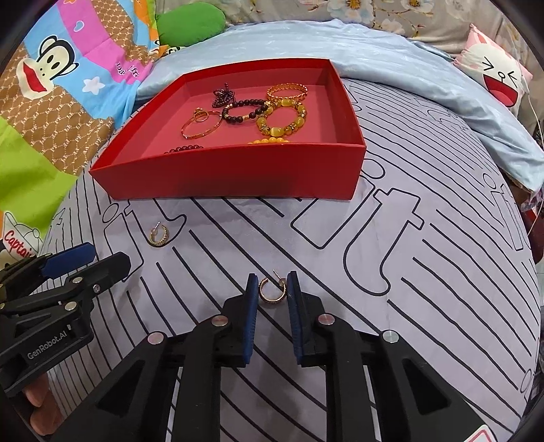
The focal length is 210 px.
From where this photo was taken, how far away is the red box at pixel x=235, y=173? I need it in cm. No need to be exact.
About 14 cm.

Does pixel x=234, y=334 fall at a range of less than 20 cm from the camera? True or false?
True.

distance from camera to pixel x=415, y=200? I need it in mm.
About 143 mm.

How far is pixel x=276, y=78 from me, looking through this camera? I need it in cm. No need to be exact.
About 26 cm.

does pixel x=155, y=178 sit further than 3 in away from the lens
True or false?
True.

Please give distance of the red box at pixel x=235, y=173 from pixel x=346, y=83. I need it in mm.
About 275 mm.

